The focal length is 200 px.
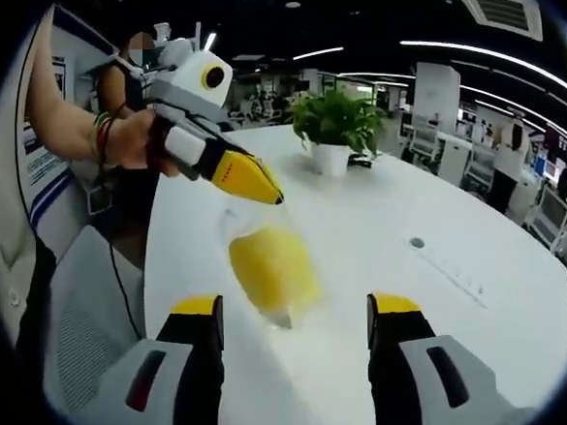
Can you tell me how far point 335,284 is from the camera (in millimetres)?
350

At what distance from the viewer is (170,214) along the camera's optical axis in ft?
1.819

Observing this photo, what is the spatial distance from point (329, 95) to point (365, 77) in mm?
5633

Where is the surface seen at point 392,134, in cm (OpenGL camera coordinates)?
(260.1, 189.6, -417.6)

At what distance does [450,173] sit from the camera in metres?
2.156

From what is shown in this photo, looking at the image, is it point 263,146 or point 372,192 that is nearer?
point 372,192

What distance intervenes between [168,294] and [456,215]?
84.4cm

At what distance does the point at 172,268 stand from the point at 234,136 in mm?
1309

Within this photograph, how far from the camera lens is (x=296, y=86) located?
5.068m

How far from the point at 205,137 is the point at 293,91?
238.17 inches

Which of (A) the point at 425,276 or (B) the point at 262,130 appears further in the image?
(B) the point at 262,130

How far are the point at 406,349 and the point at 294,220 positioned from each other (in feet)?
1.565

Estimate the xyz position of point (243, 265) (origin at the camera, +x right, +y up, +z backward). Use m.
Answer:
(-0.035, -0.047, -0.174)

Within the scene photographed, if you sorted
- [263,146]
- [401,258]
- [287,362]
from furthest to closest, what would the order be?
[263,146] → [401,258] → [287,362]

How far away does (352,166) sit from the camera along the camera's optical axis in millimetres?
869

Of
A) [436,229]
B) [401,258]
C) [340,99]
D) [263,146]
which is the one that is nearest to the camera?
[401,258]

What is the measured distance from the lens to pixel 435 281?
319mm

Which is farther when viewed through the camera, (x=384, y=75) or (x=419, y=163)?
(x=384, y=75)

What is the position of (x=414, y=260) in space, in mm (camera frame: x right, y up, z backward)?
(287, -110, -377)

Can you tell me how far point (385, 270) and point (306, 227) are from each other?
213mm

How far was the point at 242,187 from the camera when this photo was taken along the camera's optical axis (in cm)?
13.9

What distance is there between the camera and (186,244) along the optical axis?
0.446 meters

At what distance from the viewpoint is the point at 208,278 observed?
364 millimetres
